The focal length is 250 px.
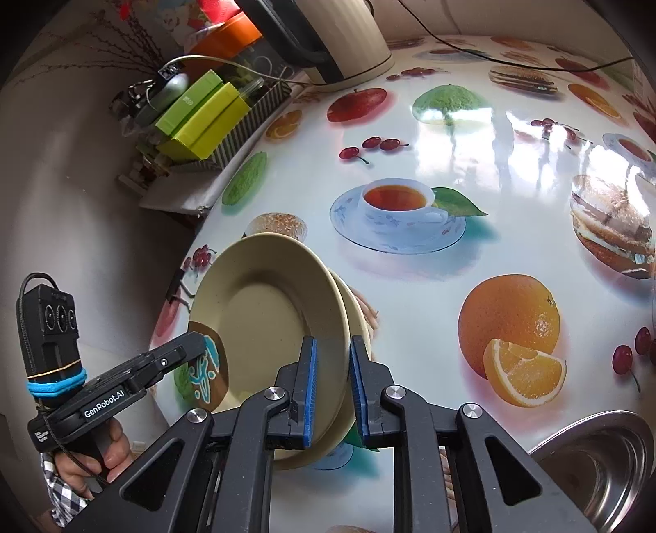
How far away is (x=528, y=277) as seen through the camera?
4.52 inches

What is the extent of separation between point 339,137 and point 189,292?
25.3cm

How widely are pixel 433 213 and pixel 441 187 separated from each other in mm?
25

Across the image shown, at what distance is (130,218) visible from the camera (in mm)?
751

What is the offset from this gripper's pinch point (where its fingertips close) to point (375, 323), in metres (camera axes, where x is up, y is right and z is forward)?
(0.008, 0.029, 0.025)

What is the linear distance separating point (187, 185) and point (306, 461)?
537 mm

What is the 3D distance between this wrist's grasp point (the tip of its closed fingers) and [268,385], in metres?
0.051

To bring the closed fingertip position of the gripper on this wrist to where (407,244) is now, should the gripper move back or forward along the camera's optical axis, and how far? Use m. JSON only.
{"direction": "forward", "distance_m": 0.035}

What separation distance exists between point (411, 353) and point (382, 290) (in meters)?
0.045

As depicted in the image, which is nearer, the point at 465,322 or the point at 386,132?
the point at 465,322

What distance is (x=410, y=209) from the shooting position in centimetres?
17.2

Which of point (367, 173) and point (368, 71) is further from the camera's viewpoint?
point (368, 71)

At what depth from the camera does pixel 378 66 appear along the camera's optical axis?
26.4 centimetres

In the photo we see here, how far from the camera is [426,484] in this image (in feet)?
0.131

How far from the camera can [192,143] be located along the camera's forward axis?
34.6cm

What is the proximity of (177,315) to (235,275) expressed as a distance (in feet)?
0.542

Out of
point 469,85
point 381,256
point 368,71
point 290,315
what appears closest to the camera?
point 290,315

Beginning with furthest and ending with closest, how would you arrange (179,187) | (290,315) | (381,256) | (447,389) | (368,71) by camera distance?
1. (179,187)
2. (368,71)
3. (381,256)
4. (290,315)
5. (447,389)

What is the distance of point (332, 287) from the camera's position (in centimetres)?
12.4

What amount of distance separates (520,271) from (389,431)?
122 mm

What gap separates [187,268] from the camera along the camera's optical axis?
30.1cm

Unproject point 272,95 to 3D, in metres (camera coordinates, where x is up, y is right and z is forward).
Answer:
(0.342, -0.105, 0.373)

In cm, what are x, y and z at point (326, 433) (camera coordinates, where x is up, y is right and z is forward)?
(-8.2, -0.1, 11.5)

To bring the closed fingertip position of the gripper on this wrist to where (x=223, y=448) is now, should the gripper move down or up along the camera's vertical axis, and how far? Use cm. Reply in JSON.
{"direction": "down", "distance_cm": 1.9}

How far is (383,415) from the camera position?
0.235 ft

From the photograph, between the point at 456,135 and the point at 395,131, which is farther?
the point at 395,131

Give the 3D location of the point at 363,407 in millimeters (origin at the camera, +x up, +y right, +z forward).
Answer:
(-42, 11, 74)
